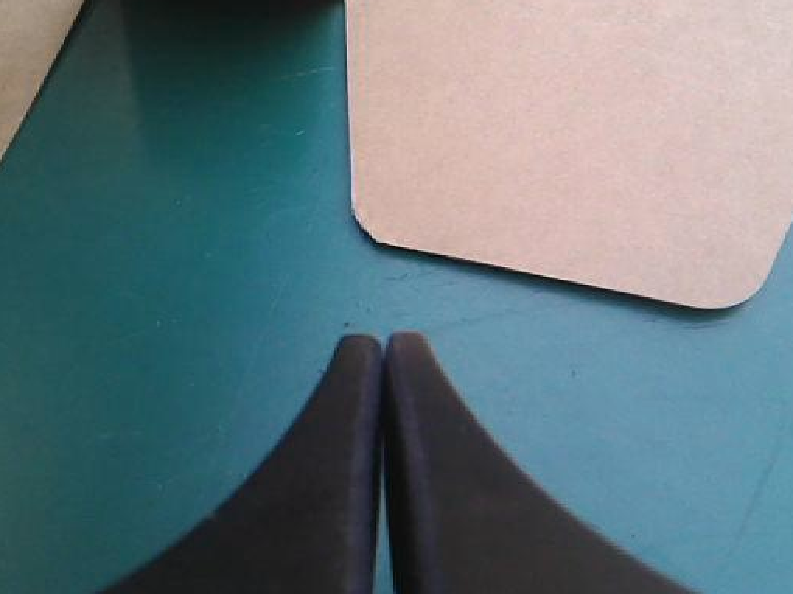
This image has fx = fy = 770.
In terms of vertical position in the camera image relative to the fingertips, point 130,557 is further down.
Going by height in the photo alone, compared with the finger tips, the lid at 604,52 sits higher.
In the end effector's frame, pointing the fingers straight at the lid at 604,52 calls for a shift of 8 cm right and 2 cm up.
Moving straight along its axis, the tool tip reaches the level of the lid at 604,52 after 16 cm.
